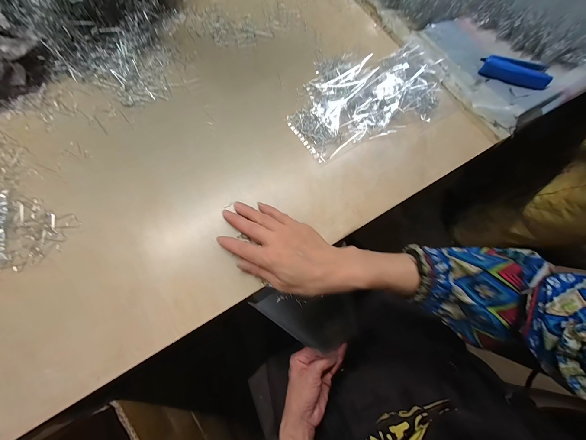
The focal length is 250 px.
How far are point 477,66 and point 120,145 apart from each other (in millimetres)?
591

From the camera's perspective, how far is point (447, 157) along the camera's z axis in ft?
1.22

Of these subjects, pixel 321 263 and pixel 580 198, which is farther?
pixel 580 198

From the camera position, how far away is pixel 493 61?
1.321 ft

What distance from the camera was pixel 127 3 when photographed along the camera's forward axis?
381mm

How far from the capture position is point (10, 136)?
1.158 ft

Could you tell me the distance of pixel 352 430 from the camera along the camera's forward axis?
0.34 metres

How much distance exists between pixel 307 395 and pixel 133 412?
8.69 inches

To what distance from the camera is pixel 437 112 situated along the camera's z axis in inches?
15.10

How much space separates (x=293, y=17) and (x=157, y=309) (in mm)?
514

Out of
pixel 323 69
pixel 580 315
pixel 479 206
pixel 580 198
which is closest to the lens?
pixel 580 315

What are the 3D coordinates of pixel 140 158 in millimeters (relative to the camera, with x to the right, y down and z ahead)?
(-221, -89, 358)

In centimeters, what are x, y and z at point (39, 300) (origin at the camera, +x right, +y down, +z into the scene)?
(-30.5, 9.6, 29.6)

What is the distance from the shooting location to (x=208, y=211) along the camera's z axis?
331mm

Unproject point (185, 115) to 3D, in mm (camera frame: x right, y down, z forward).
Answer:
(-164, -159, 376)

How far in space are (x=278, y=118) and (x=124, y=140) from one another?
0.751 feet

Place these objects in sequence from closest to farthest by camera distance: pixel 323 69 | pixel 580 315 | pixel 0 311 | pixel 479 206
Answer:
1. pixel 580 315
2. pixel 0 311
3. pixel 323 69
4. pixel 479 206

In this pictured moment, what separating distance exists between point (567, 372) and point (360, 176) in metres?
0.27

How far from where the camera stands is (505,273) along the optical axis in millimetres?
237

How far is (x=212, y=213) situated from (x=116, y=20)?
349 mm

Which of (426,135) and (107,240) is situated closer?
(107,240)

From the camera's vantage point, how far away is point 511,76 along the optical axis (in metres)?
0.40

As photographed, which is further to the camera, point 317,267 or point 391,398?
point 391,398
